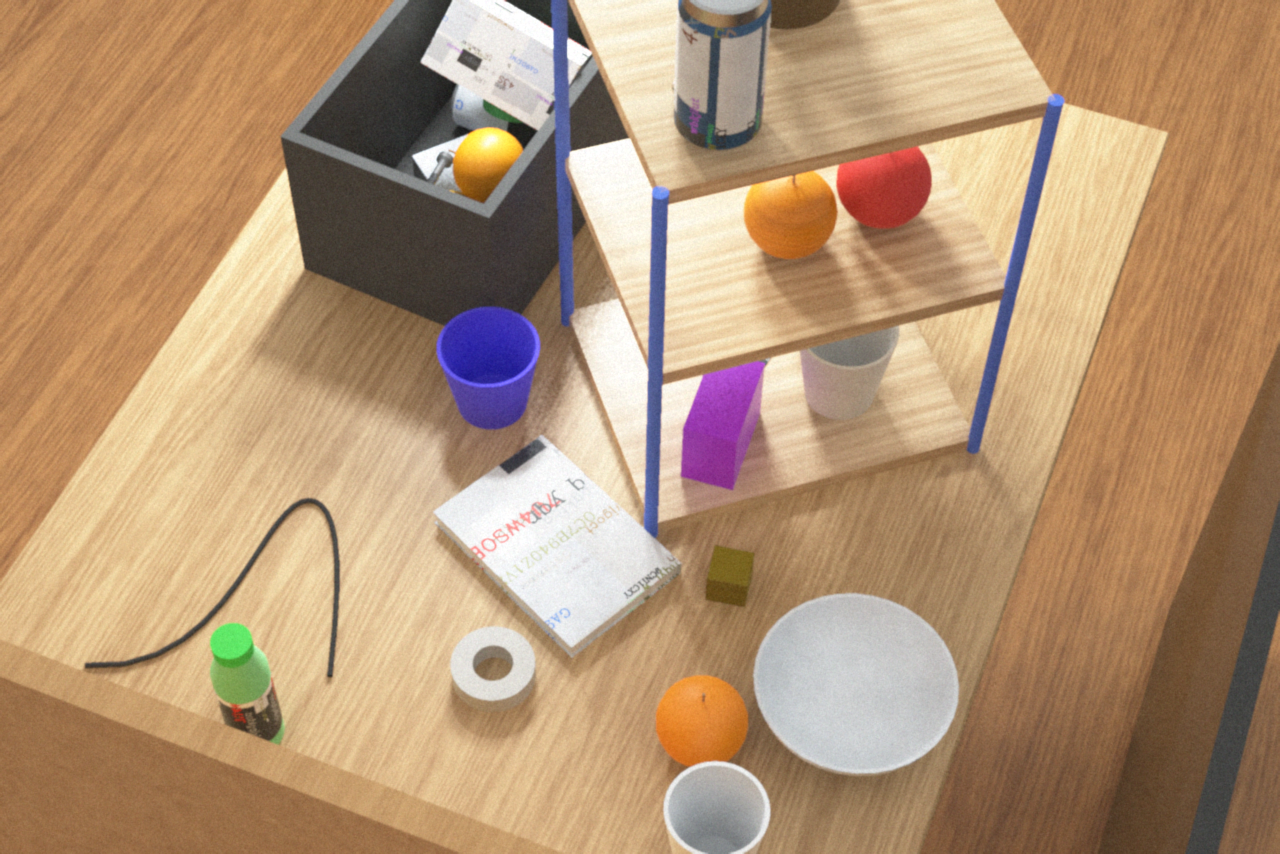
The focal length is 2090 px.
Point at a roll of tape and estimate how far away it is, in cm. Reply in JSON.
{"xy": [499, 689], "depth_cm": 161.4}
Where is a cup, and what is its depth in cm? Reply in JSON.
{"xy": [489, 360], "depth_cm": 180.3}
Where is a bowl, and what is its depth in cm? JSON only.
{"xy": [855, 684], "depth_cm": 163.7}
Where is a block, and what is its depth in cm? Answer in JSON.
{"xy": [722, 424], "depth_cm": 168.8}
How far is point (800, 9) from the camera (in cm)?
147.1
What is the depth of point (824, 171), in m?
1.675
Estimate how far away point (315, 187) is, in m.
1.783
